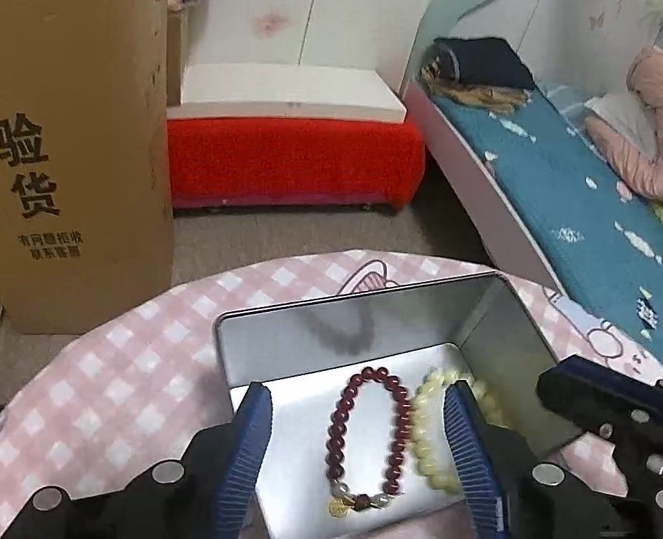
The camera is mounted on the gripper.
Prompt: What distance is the tall cardboard box near (62, 146) from the camera at?
(a) 100 inches
(b) 204 inches
(c) 24 inches
(d) 49 inches
Response: (c)

Prompt: Depth check: is the point at (149, 455) in front of the point at (190, 178) from the camera's point of view?
(a) Yes
(b) No
Response: (a)

Prompt: Could you figure out which of the bed near (603, 229) and the pink checked round table near (96, 403) is farther away?
(a) the bed
(b) the pink checked round table
Response: (a)

Prompt: what depth is the red bench near (291, 153) at
(a) 24 inches
(b) 46 inches
Response: (b)

Prompt: Say the depth of the silver metal tin near (360, 323).
(a) 8 inches
(b) 14 inches
Response: (a)

Prompt: Farther one, the point at (116, 452) or the point at (51, 321)?
(a) the point at (116, 452)
(b) the point at (51, 321)
Response: (b)

Prompt: I need to know which of the point at (410, 412) and the point at (264, 338) is farther from the camera.
(a) the point at (264, 338)
(b) the point at (410, 412)
Response: (b)

